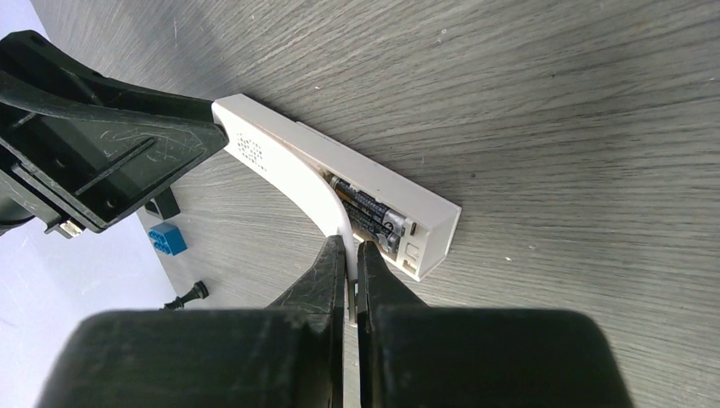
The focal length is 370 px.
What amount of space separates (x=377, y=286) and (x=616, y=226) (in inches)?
3.05

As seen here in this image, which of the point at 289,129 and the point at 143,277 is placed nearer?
the point at 289,129

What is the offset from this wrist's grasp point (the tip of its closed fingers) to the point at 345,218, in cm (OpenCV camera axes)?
(-0.3, -1.2, -0.9)

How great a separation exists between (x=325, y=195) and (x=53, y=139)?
14.6 cm

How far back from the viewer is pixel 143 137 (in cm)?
19.2

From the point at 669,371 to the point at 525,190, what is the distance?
0.073 metres

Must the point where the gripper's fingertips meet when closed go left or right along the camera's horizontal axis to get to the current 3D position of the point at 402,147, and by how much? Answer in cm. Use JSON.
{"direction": "right", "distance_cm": 2.0}

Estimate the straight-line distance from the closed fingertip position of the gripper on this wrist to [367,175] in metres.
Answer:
0.031

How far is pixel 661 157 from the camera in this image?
3.81 inches

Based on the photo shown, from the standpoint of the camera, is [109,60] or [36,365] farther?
[36,365]

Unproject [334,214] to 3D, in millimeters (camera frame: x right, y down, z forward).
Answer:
(-11, 4, 146)

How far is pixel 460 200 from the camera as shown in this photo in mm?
147

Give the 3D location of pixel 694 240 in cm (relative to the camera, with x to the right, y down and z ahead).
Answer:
(9.0, 0.9, 9.9)

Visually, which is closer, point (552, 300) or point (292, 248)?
point (552, 300)

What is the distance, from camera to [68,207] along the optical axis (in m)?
0.188

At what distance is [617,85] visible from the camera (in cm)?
9.7

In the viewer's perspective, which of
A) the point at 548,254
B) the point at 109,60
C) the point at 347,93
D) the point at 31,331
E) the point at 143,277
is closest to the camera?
the point at 548,254

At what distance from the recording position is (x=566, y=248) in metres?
0.125

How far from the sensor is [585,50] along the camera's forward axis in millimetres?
99

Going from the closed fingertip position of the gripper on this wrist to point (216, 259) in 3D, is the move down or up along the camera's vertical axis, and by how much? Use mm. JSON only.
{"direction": "down", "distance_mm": 43}

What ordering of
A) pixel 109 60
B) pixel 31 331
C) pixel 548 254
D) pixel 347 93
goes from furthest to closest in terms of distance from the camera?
pixel 31 331, pixel 109 60, pixel 347 93, pixel 548 254

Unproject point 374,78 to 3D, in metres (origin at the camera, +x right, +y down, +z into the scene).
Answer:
(0.005, -0.052, 0.152)

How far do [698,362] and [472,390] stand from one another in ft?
0.418

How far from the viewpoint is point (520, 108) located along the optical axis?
0.382ft

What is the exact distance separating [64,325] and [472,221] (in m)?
0.748

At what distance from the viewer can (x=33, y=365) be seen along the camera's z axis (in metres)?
0.593

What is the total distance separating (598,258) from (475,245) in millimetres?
45
